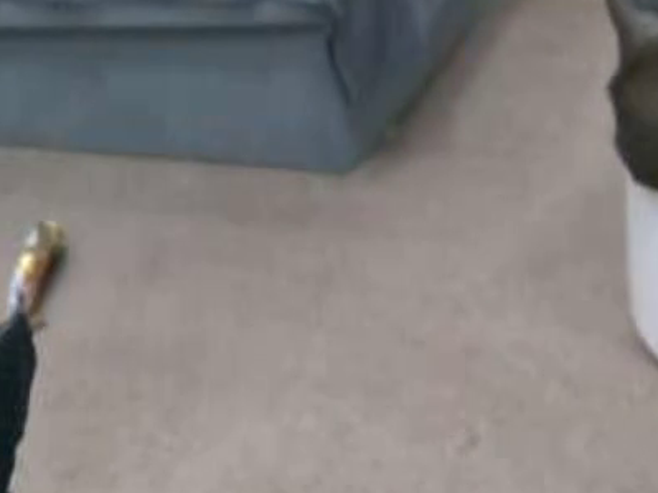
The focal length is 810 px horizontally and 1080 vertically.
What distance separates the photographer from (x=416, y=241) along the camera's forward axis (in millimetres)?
1037

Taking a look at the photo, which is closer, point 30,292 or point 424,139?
point 30,292

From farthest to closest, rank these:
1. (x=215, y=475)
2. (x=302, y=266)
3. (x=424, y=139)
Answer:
1. (x=424, y=139)
2. (x=302, y=266)
3. (x=215, y=475)

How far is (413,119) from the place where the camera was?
131.4cm

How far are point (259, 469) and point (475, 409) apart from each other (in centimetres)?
21.3

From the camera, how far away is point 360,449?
76.9 cm

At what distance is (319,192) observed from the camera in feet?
3.853

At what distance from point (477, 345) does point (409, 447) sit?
0.145 meters

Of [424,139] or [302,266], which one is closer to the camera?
[302,266]

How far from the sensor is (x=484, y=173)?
1.140 metres

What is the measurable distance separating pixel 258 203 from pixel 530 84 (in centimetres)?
49.0

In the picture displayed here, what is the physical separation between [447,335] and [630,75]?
287 millimetres

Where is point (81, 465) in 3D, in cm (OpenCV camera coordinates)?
(-24.7, 16.4, 78.9)

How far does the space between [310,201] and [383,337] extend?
0.305 meters

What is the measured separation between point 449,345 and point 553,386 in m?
0.120

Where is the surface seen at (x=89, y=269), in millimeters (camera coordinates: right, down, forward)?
(-330, 25, 1101)

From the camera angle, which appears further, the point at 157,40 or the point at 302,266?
the point at 157,40

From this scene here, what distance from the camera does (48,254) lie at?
109.2cm

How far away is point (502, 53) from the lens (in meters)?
1.472

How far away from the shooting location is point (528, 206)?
1058mm

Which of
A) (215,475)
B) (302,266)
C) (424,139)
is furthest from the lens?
(424,139)

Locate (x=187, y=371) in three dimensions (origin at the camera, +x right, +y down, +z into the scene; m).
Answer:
(-0.159, 0.106, 0.892)

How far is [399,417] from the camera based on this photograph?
794mm
